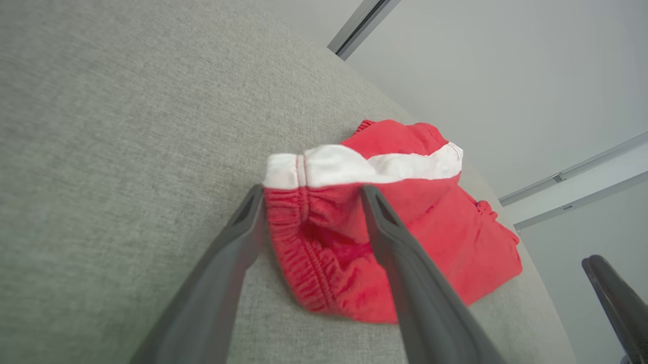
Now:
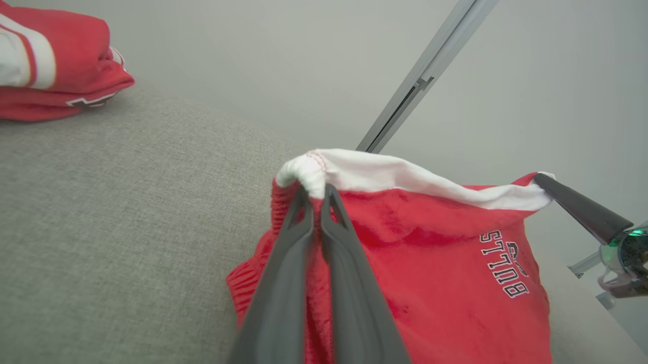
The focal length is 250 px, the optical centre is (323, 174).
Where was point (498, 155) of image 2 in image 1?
[459, 81]
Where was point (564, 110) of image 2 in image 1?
[528, 45]
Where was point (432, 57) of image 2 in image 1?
out of view
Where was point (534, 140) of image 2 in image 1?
[495, 72]
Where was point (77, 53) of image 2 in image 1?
out of view
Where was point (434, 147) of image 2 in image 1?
[402, 61]
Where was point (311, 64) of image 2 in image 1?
out of view
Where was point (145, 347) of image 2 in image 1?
[67, 37]
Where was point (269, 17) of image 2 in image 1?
out of view
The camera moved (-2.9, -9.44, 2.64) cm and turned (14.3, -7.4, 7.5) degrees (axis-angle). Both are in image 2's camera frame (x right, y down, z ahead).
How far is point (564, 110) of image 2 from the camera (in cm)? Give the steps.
Match in image 1: (528, 45)
Lens distortion: too large to triangulate
Depth by eye ≈ 61.2 cm
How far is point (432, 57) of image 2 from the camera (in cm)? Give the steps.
Match in image 1: out of view, so can't triangulate
Depth by eye ≈ 54.1 cm
